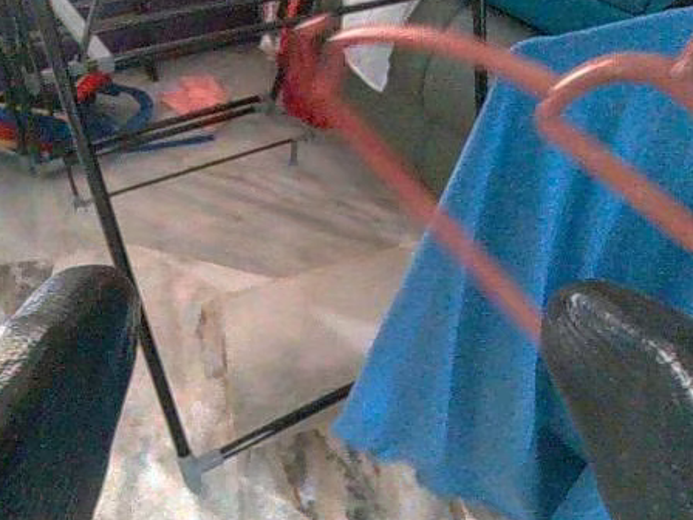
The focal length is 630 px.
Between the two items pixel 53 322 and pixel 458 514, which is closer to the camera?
pixel 53 322

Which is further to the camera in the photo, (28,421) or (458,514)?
(458,514)

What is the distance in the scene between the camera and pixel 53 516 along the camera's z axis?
0.068 meters

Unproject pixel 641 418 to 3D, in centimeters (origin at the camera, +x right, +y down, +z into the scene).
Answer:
(3.6, 1.9, 7.9)

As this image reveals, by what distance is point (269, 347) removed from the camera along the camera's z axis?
3.360ft

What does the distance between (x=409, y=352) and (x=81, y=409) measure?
46.7cm

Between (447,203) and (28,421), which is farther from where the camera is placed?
(447,203)

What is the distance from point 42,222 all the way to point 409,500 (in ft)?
2.761

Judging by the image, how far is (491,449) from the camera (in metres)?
0.556

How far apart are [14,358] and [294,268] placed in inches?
42.65

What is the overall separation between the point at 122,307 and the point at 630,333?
7.0 cm

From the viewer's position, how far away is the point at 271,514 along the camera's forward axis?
0.837 m

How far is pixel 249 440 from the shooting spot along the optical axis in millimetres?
862

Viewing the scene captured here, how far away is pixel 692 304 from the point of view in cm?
41.2

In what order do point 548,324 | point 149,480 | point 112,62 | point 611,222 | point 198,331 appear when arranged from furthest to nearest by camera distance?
1. point 198,331
2. point 149,480
3. point 112,62
4. point 611,222
5. point 548,324

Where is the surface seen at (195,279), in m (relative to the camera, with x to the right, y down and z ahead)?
(-0.269, 0.034, 1.111)

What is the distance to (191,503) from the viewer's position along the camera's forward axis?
32.88 inches

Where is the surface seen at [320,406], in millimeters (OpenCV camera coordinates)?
(-37, 213, 916)

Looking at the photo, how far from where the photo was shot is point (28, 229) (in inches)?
45.78

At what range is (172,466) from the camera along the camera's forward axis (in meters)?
0.869

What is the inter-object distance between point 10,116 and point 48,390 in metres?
1.240

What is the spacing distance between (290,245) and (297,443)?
0.406m

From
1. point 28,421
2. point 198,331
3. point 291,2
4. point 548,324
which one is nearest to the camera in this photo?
point 28,421
